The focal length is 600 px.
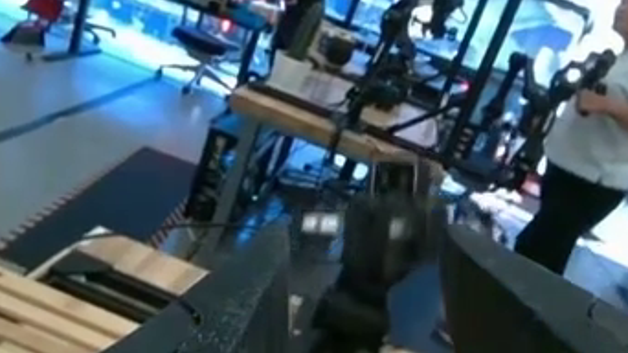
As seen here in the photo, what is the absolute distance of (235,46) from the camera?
466.7 centimetres

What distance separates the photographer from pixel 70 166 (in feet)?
9.75

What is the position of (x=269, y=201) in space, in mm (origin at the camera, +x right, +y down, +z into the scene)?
(-238, 126, 3135)

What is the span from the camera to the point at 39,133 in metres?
3.22

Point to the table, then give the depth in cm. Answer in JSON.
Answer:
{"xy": [358, 146], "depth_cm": 206.0}

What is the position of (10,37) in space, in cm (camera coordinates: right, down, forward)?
(-233.1, -106.4, 447.4)

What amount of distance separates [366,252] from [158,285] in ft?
1.29

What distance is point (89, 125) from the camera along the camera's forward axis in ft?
11.58

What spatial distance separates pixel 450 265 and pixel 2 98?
387.8 centimetres

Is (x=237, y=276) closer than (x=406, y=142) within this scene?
Yes

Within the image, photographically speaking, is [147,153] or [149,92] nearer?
[147,153]

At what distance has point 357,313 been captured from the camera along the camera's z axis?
27.76 inches

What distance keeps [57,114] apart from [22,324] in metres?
3.38

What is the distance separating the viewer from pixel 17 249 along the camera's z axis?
7.209 ft

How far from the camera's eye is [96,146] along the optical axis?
3.32 meters

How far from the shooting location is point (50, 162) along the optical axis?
9.638 ft

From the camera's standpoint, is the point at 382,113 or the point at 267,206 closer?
the point at 382,113

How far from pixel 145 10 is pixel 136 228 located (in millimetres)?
2844
